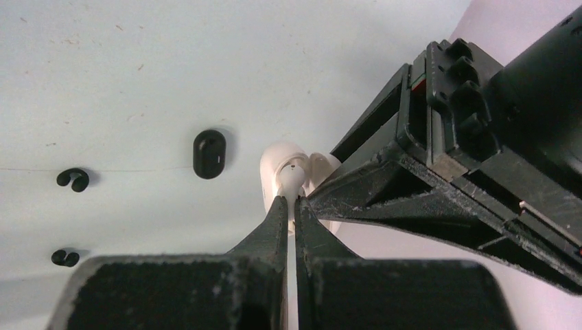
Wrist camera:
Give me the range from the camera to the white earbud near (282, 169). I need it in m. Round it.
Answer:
about 0.15 m
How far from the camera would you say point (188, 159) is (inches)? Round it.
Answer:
about 14 in
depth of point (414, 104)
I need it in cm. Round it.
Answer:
about 11 cm
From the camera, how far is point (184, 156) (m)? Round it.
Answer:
about 0.36 m
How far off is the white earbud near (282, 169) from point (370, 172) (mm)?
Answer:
about 51 mm
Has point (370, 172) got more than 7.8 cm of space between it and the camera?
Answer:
yes
